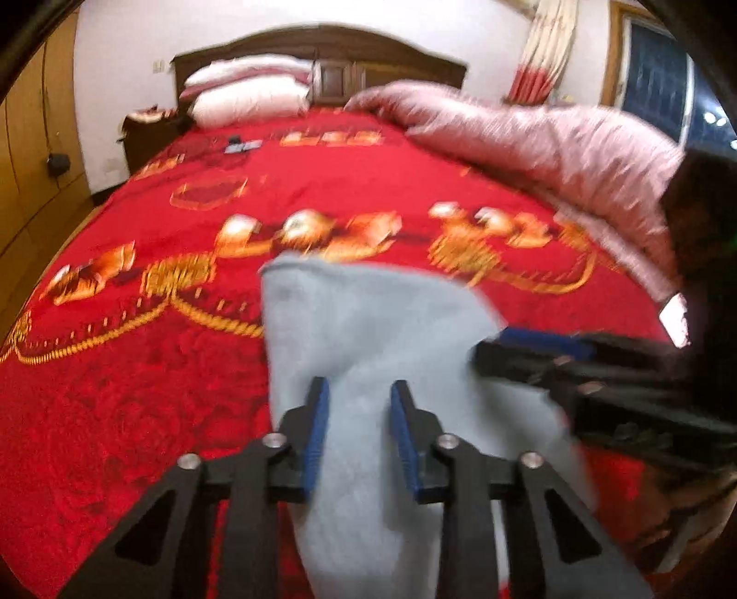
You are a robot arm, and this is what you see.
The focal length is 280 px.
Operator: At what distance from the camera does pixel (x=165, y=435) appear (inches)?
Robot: approximately 5.2 inches
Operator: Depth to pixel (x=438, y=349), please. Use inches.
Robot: approximately 5.7 inches
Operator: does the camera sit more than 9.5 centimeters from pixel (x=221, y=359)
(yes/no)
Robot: yes
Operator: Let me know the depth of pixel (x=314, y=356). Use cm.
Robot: approximately 12.7 centimeters
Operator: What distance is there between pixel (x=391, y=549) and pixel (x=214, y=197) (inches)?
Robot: approximately 18.3 inches
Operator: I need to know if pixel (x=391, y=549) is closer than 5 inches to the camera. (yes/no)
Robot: yes
